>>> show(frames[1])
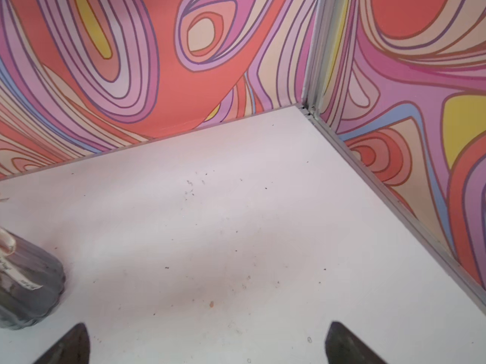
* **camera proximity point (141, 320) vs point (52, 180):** point (141, 320)
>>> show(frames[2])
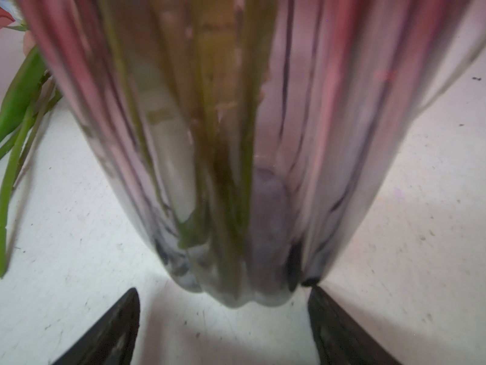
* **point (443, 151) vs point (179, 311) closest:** point (179, 311)
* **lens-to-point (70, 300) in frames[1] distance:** 32.9 cm
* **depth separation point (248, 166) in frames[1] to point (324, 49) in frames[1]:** 8.6 cm
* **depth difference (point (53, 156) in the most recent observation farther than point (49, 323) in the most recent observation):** 6.4 cm
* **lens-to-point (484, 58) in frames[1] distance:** 34.8 cm
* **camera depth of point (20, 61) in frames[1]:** 42.2 cm
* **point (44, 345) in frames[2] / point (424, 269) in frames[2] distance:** 19.0 cm
